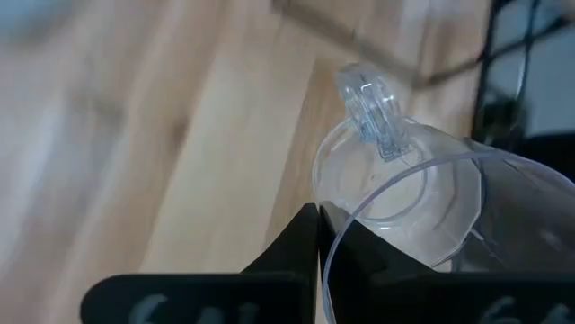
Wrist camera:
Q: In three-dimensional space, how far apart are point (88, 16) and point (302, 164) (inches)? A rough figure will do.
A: ~8 in
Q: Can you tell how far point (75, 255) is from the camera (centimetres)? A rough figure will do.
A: About 19 cm from the camera.
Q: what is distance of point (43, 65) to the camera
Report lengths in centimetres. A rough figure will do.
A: Close to 19 cm.
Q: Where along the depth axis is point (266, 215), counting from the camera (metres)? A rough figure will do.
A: Estimated at 0.25 m.
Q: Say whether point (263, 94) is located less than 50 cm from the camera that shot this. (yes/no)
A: yes
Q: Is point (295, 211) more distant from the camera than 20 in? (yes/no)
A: no
